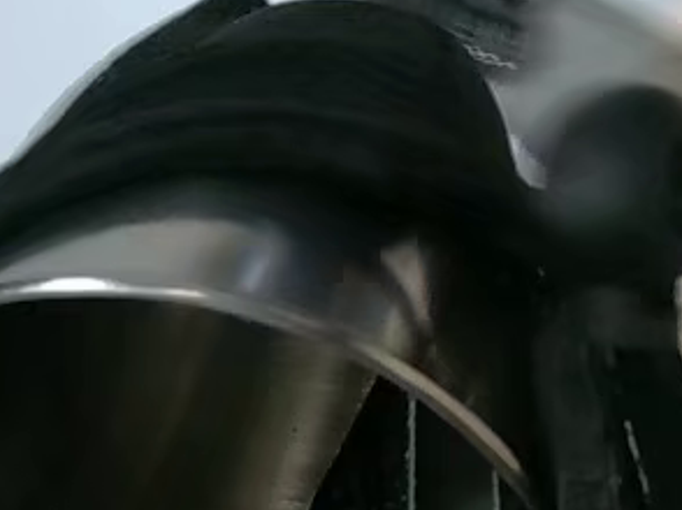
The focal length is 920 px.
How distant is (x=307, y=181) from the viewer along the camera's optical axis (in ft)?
0.24

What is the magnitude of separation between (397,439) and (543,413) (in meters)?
0.01

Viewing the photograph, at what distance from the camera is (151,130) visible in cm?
7.6

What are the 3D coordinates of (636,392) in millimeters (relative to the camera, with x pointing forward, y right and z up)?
(67, 22, -10)

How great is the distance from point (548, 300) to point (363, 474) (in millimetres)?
25

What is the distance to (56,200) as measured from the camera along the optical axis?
7.4cm

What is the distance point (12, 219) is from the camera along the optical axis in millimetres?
73

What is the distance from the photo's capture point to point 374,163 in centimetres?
7.4

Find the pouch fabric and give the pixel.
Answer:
(254, 93)

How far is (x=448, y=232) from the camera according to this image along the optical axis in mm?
78

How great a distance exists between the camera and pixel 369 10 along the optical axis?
4.10 inches

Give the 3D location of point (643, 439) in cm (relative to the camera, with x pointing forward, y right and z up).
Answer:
(6.4, 2.1, -1.3)

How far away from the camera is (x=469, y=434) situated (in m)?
0.06
